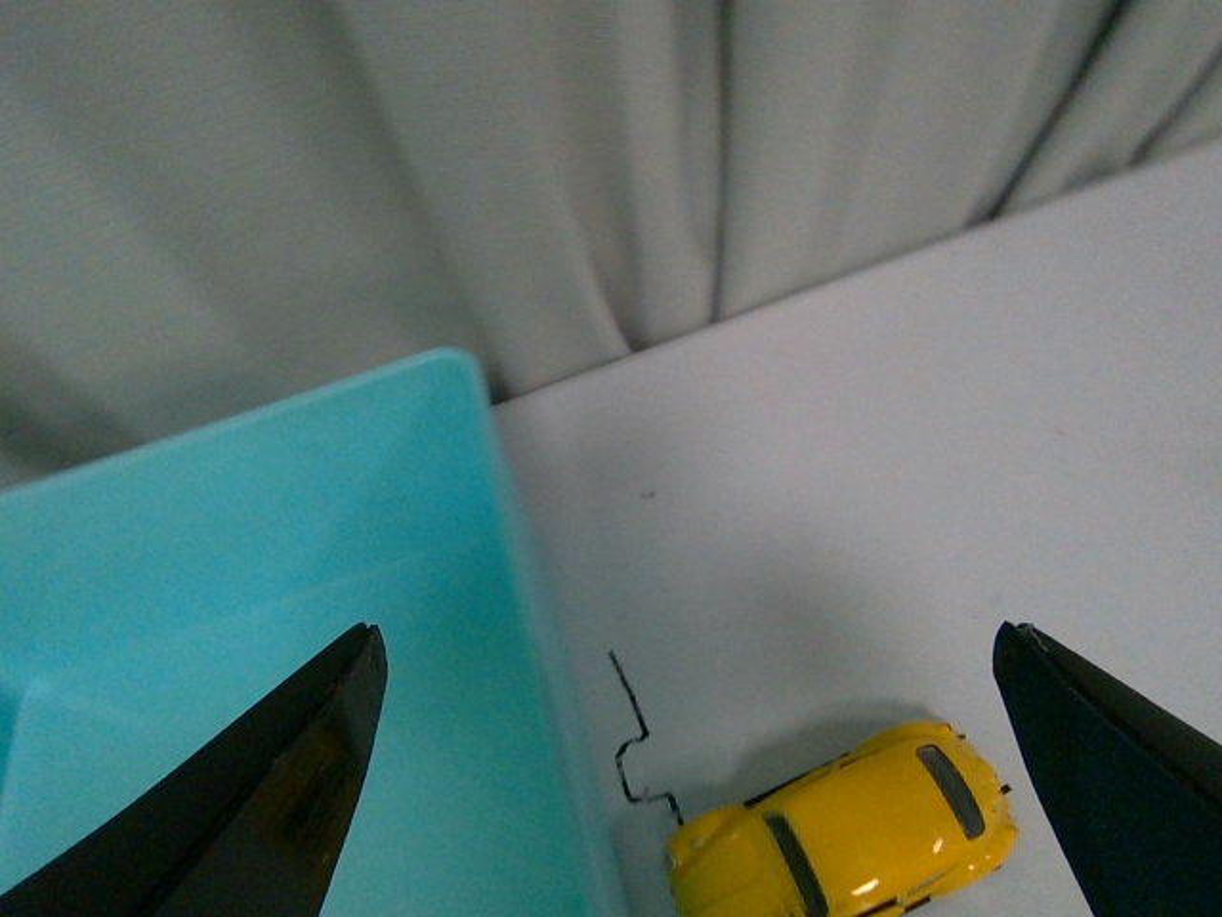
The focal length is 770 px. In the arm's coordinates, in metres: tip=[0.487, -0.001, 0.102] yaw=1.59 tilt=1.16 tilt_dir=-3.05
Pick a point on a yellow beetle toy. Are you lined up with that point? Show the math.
Yellow beetle toy: at (844, 849)
Where the gripper would land if lowered straight down: (717, 845)
Error right in the picture ≈ 0.035 m
Error up in the picture ≈ -0.004 m
Picture right, in the arm's axes = (cos(yaw), sin(yaw)) = (cos(1.59), sin(1.59)) = (-0.019, 1.000)
Picture up, in the arm's axes = (-sin(yaw), cos(yaw)) = (-1.000, -0.019)
Move = error right * picture right + error up * picture up = 0.035 * (-0.019, 1.000) + (-0.004) * (-1.000, -0.019) = (0.003, 0.035) m
Goal = tip + move = (0.487, -0.001) + (0.003, 0.035) = (0.490, 0.034) m
Distance to move = sqrt(0.003^2 + 0.035^2) = 0.035 m
Lined up (within 0.02 m)? 0.035 >= 0.02, so no
